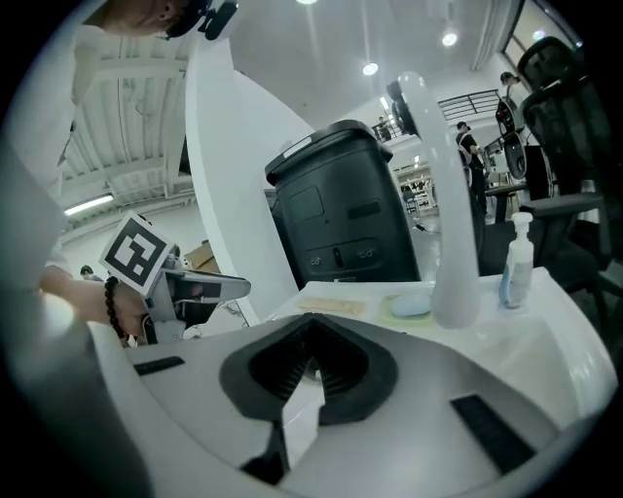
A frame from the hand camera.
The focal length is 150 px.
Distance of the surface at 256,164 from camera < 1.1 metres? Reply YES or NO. YES.
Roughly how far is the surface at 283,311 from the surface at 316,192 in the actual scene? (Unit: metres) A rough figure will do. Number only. 0.46
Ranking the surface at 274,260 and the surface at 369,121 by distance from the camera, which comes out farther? surface at 369,121
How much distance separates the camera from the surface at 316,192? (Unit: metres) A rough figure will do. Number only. 0.58
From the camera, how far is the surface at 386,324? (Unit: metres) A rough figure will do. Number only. 0.27
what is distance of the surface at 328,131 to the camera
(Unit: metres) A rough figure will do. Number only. 0.44
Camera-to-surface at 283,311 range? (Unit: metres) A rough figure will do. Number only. 0.44
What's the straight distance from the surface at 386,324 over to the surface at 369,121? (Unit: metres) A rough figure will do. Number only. 6.65
